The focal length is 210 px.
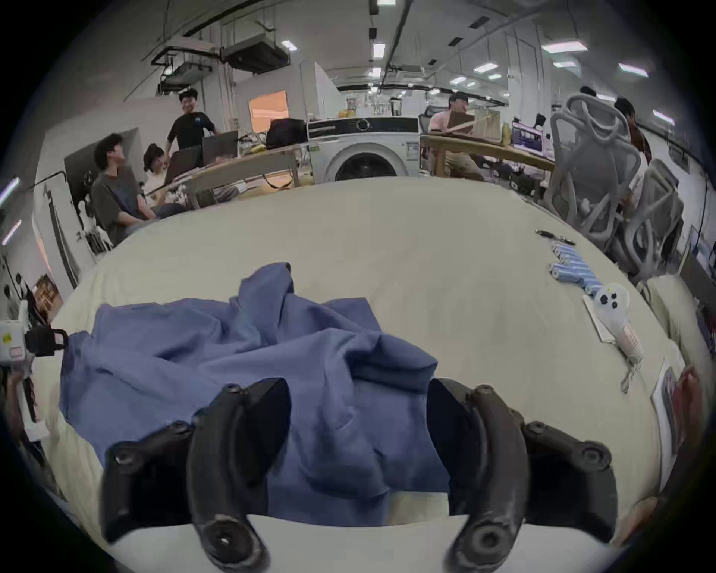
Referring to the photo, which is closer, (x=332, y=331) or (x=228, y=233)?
(x=332, y=331)

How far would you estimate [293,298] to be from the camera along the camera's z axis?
192mm

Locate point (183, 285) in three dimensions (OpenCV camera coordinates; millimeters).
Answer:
(-305, -3, 290)

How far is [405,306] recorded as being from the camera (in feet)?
0.745

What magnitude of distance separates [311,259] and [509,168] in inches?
186.36

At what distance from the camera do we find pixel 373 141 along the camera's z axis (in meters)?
0.920

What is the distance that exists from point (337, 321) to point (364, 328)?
0.026 metres

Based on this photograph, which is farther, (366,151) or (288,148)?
(366,151)

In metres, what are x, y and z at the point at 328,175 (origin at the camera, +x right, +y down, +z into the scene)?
(-0.164, -0.610, 1.058)

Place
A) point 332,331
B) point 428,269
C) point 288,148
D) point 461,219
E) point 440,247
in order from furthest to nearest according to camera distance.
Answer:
point 288,148, point 461,219, point 440,247, point 428,269, point 332,331

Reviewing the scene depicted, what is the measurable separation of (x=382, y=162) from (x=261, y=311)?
1108 millimetres

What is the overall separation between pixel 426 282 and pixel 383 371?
143mm

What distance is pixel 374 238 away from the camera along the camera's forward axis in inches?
13.88

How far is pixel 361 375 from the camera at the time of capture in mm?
151

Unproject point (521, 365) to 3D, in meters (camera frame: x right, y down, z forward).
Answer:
(0.155, 0.074, 0.154)

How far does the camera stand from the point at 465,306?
0.219 metres

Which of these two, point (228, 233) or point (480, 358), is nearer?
point (480, 358)

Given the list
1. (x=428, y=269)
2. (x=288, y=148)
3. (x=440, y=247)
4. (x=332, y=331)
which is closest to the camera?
(x=332, y=331)

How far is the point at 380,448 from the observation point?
0.365ft

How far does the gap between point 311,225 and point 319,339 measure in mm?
320

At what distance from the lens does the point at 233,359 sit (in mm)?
155

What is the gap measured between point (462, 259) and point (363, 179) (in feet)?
2.109

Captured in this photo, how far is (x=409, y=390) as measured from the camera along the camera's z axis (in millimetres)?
144
